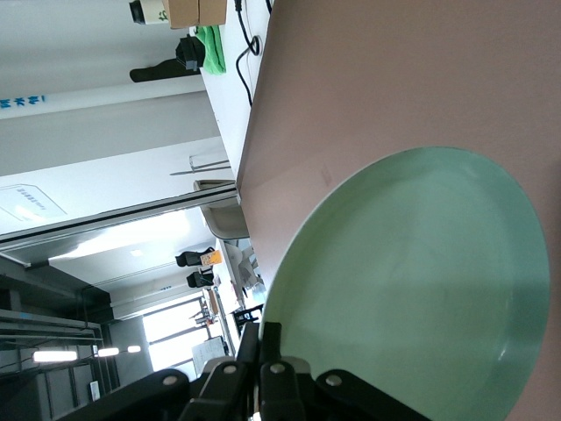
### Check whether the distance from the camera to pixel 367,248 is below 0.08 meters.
no

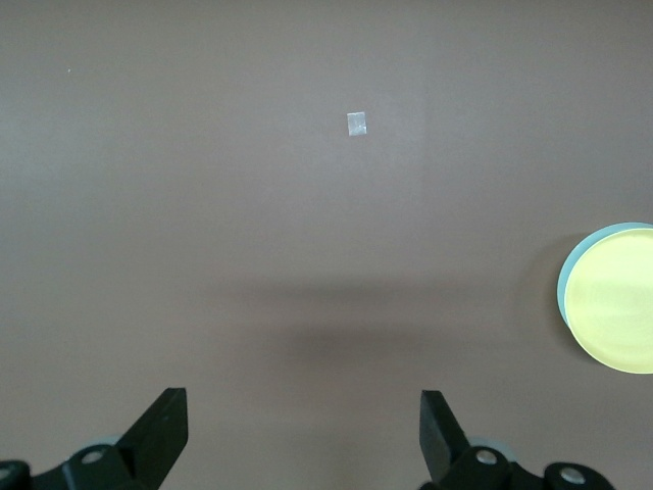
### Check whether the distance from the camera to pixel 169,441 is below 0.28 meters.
yes

